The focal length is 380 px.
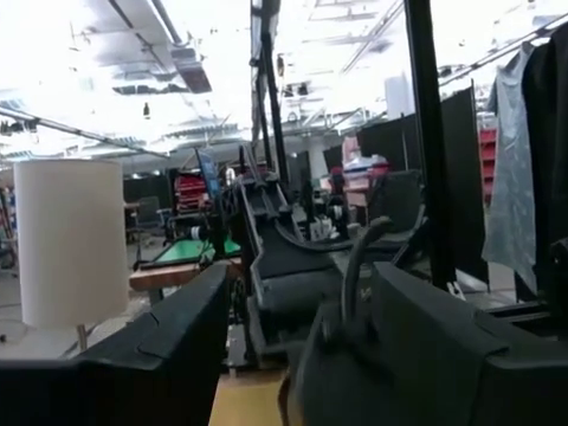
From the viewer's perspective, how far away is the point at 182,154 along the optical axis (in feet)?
18.311

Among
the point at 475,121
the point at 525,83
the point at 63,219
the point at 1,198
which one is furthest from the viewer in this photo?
the point at 1,198

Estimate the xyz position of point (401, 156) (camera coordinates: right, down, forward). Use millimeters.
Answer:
(1218, -584, 4038)

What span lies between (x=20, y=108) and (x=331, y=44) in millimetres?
4131

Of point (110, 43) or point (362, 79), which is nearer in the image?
point (110, 43)

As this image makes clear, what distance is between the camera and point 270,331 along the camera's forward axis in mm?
244

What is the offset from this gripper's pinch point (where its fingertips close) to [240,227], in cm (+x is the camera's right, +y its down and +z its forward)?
(-6.1, -0.1, 37.2)

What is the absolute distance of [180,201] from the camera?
369.8cm

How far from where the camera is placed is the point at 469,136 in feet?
10.298

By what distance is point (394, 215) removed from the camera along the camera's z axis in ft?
10.356

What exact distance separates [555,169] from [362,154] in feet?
8.631

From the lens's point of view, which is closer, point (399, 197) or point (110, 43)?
point (399, 197)

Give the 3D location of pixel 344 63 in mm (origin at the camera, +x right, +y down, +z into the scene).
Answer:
(831, -2059, 5312)

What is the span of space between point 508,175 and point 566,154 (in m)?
0.622

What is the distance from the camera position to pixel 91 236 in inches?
21.62

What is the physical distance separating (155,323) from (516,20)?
5.239 metres

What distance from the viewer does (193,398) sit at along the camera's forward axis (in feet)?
0.226

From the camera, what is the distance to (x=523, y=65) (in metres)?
2.278

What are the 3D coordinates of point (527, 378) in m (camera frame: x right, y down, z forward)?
(0.033, 0.022, 0.052)

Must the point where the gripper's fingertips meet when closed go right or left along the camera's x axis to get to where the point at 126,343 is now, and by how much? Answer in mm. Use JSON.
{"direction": "left", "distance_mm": 31}

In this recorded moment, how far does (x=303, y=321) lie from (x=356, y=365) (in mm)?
81

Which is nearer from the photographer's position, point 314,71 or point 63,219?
point 63,219

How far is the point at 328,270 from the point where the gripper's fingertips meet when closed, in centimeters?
17.5

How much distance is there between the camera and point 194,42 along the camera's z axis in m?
4.400

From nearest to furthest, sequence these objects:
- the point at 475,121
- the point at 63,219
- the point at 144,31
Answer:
the point at 63,219 < the point at 475,121 < the point at 144,31

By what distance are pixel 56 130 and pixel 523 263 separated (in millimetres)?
5544

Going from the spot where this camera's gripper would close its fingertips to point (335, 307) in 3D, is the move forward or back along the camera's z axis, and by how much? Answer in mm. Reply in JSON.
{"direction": "forward", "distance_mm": 78}
